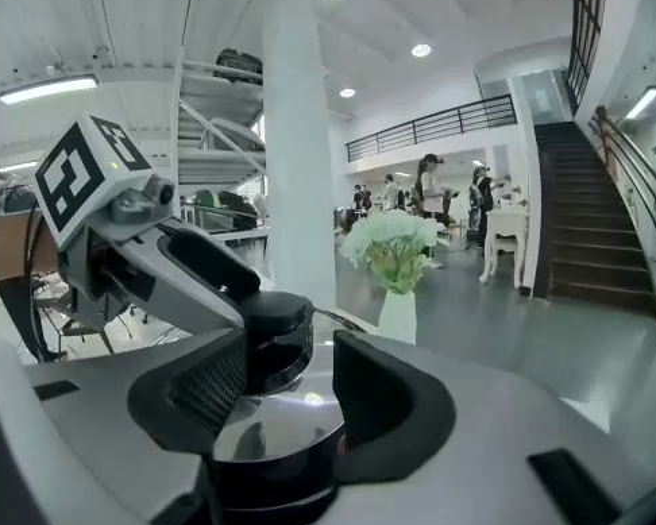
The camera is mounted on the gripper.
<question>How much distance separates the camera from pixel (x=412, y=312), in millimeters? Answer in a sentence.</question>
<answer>Pixel (x=412, y=312) appears at a camera distance of 364 mm.</answer>
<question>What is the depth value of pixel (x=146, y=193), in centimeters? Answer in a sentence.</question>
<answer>Seen from the camera, pixel (x=146, y=193) lies at a depth of 11.4 cm.</answer>
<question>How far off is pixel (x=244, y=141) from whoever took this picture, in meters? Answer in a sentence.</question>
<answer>Seen from the camera, pixel (x=244, y=141) lies at a depth of 0.988 m.</answer>
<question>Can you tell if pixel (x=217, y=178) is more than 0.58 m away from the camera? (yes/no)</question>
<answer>Yes.</answer>
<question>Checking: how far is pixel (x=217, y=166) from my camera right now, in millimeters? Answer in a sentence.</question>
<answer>In camera coordinates, pixel (x=217, y=166) has a depth of 1075 mm.</answer>
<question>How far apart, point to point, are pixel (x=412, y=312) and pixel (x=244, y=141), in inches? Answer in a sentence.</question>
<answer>The real-world distance between pixel (x=412, y=312) and pixel (x=244, y=141) is approximately 46.6 in.</answer>
